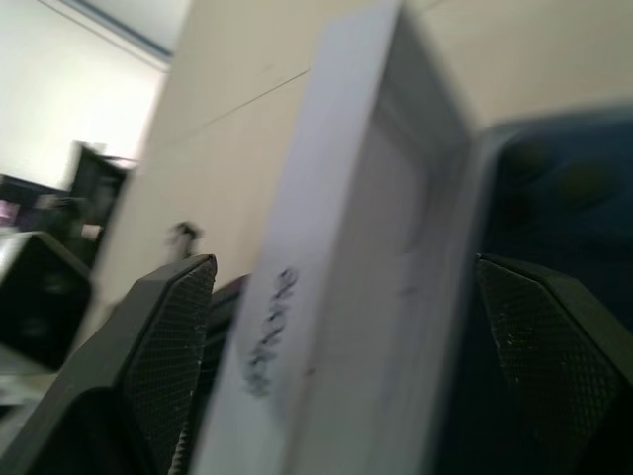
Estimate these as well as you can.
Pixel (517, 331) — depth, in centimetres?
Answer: 8.1
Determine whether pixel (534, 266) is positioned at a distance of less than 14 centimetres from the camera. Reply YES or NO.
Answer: YES
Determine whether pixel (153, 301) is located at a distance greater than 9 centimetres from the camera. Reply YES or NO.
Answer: NO
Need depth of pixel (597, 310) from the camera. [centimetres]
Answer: 6.7
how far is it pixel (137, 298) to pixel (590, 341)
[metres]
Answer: 0.077
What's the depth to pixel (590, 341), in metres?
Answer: 0.062
